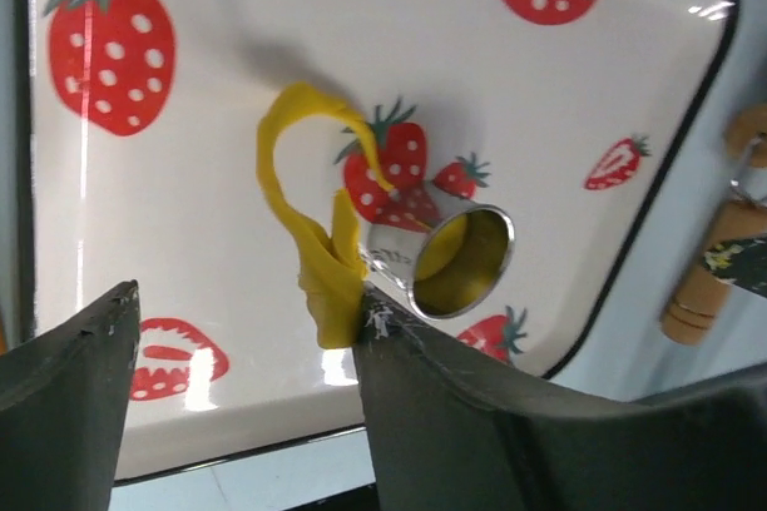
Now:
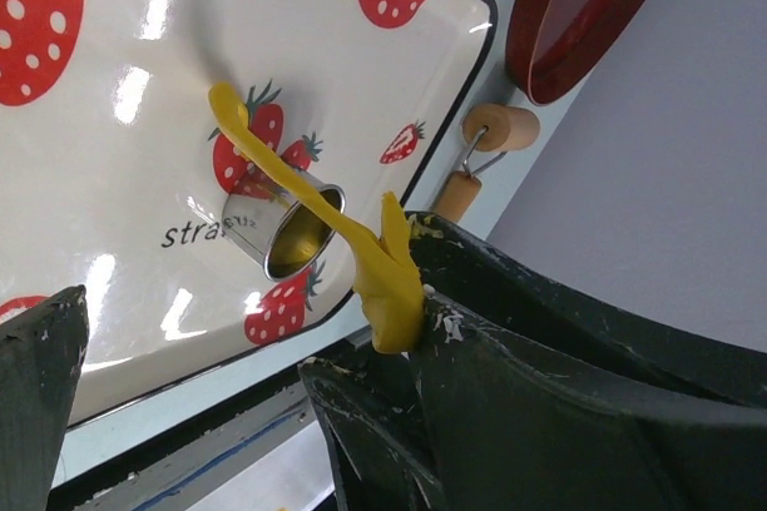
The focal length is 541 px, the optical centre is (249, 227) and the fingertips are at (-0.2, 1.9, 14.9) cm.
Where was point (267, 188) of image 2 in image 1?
[417, 218]
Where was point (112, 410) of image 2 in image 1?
[264, 452]
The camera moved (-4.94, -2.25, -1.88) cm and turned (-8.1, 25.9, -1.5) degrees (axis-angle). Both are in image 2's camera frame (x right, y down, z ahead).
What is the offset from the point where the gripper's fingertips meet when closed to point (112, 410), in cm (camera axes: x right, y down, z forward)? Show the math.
In image 1: (264, 452)
Lens distortion: small
Without the rotation = (264, 452) rotated by (8.1, -25.9, 1.5) degrees = (5, 380)
Shift in x = 5 - 112 = -107 px
Pixels from centre = 5 - 249 = -244 px
Depth = (focal length · move right - pixels from centre · move ahead) / shift = (541 · (-4.94) - (-244) · (-1.88)) / (-107) = (-2672.54 - 458.72) / (-107) = -3131.26 / (-107) = 29.3 cm
Right of the camera = (x - centre x) · depth / focal length = (112 - 249) · 29.3 / 541 = -7.4 cm
Down from the camera = (y - centre y) · depth / focal length = (410 - 227) · 29.3 / 541 = 9.9 cm
Offset = (right, down, depth) - fingertips = (-7.4, 9.9, 29.3) - (-0.2, 1.9, 14.9) = (-7.2, 8.0, 14.4) cm
Is that point where the fingertips would close? no
